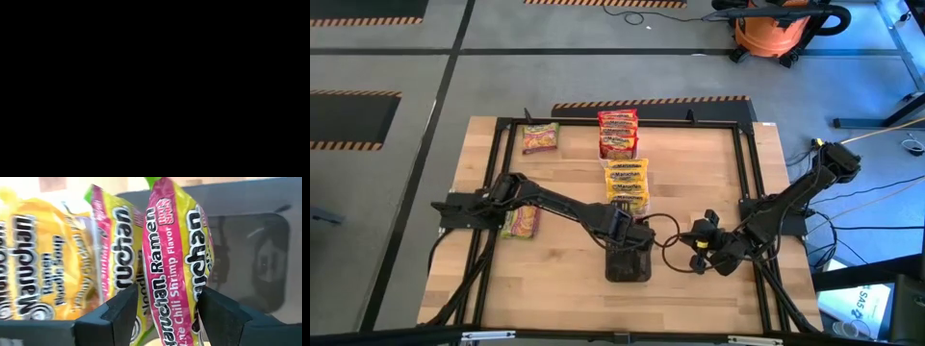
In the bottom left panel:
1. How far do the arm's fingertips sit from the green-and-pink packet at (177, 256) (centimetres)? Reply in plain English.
From the fingertips, the distance to the green-and-pink packet at (177, 256) comes to 2.9 centimetres.
